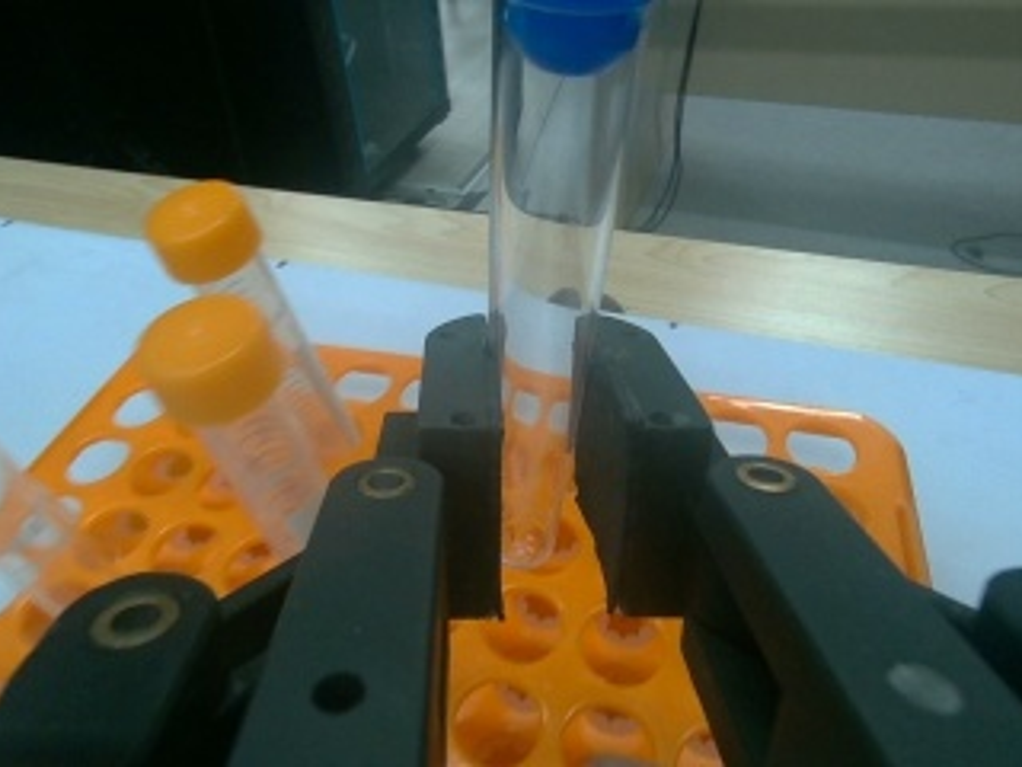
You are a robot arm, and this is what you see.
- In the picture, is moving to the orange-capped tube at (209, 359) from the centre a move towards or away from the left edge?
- towards
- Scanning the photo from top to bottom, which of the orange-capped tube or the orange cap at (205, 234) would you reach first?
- the orange cap
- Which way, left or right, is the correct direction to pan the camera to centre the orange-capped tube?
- left
